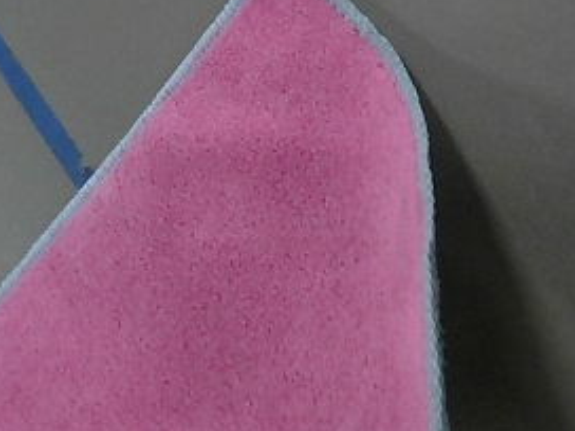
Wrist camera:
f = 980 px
Estimate how far from the lens the point at (254, 326) is. Report lengths in centimeters. No need to be exact. Reply in plain English.
The point at (254, 326) has a depth from the camera of 31 centimeters.
Tell me the distance between the camera and the point at (288, 322). Report lengths in centimeters. No need to be exact. Reply in plain English.
The range from the camera to the point at (288, 322) is 30 centimeters.
Which of these two is further from the camera: the point at (81, 244), the point at (504, 260)? Reply in plain English.
As for the point at (81, 244) and the point at (504, 260), the farther away is the point at (81, 244).
Guess how far the point at (332, 273) is from the lens. Report lengths in centimeters. No need to be exact. Reply in plain English.
The point at (332, 273) lies at roughly 29 centimeters from the camera.
What's the distance from my viewpoint to the point at (322, 201)? Report lengths in centimeters. No need to be exact. Reply in plain English.
The depth at the point at (322, 201) is 30 centimeters.
